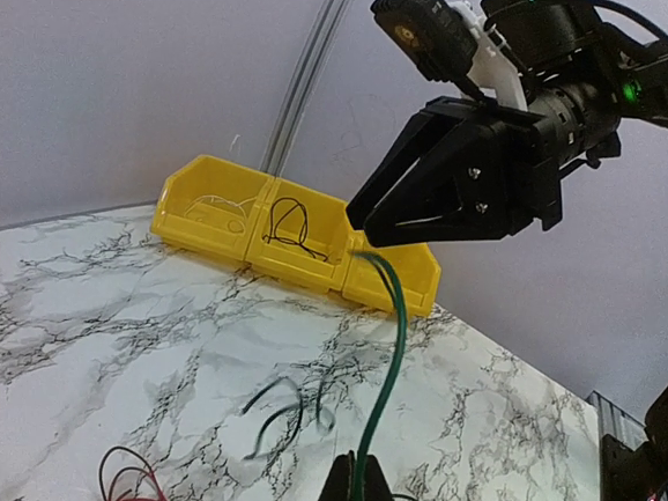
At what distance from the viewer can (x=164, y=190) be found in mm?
431

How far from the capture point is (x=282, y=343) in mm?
382

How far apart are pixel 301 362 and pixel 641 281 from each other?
508mm

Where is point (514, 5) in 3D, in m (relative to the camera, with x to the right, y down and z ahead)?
(0.106, -0.149, 0.186)

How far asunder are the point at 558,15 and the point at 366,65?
0.496m

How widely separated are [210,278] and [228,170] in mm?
201

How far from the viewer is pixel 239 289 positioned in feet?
1.425

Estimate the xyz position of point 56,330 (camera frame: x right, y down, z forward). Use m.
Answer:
(-0.242, 0.066, 0.275)

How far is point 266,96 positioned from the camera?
0.657 metres

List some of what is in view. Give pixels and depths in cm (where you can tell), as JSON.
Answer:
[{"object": "bins", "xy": [213, 208], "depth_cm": 58.2}, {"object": "green wire", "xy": [388, 384]}]

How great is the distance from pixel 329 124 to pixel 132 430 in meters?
0.602

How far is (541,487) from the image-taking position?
305mm

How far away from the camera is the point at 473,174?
0.603 feet

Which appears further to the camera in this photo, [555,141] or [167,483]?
[167,483]

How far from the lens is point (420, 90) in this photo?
1.965ft

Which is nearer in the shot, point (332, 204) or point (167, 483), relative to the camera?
point (167, 483)

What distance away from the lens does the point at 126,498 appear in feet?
0.618
